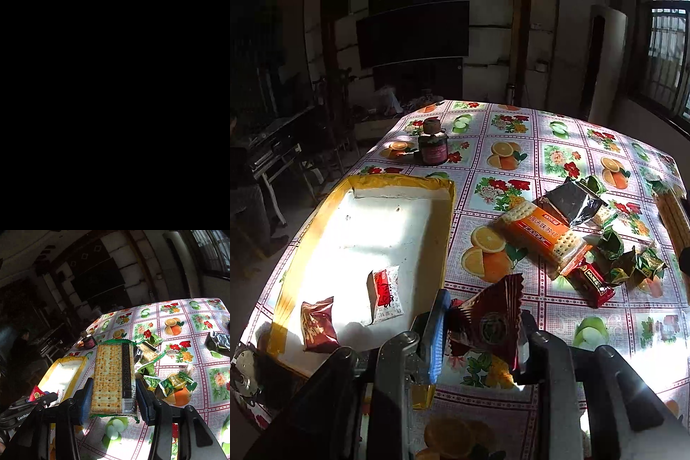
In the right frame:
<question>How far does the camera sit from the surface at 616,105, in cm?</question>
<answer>143.2cm</answer>
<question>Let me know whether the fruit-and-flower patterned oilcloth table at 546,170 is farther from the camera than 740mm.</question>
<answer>no</answer>
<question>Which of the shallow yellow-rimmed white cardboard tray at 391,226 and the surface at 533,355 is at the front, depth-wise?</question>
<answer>the surface at 533,355</answer>
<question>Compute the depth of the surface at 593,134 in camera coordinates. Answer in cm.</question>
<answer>45.1cm</answer>
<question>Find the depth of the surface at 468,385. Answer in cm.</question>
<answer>17.0cm</answer>
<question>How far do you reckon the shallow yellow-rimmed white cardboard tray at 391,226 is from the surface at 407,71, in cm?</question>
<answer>247.5cm</answer>
